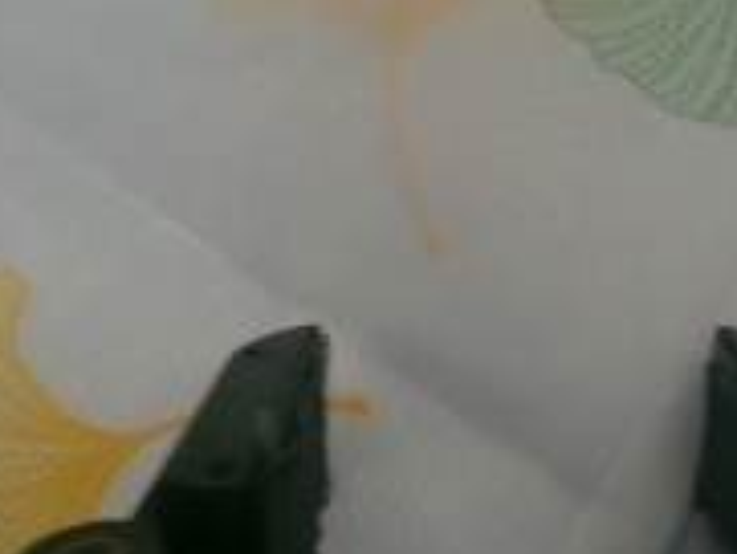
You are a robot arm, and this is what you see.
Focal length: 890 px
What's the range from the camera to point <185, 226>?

0.123 m

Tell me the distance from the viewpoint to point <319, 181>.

0.124 m

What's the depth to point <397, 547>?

0.107 m

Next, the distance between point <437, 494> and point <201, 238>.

0.047 m

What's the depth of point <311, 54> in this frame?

0.131 m

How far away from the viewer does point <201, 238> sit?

0.122 m

